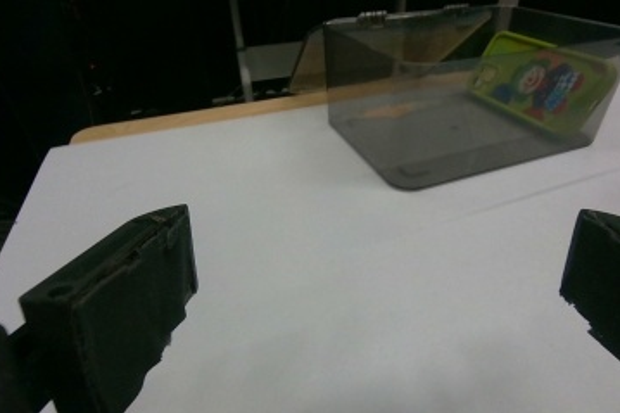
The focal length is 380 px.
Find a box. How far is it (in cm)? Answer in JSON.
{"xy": [472, 88], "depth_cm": 26.2}
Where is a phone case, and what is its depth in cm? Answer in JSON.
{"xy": [546, 82], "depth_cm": 28.7}
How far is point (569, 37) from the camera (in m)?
0.35
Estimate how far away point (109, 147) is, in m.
0.36
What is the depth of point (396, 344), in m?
0.19
